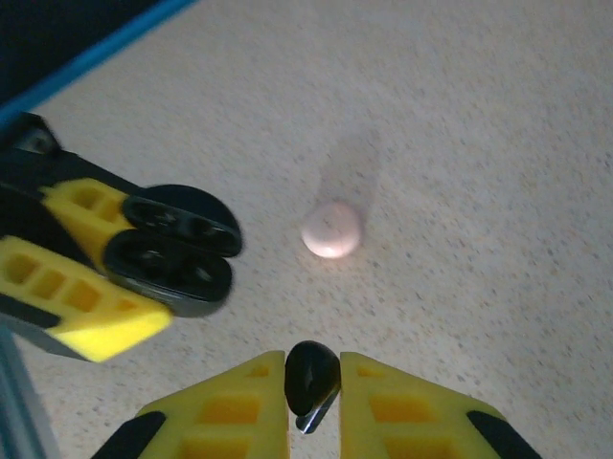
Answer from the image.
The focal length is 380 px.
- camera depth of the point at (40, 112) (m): 0.519
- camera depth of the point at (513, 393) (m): 0.226
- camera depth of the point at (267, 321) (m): 0.284
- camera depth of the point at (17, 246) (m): 0.132
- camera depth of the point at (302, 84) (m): 0.426
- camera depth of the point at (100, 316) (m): 0.132
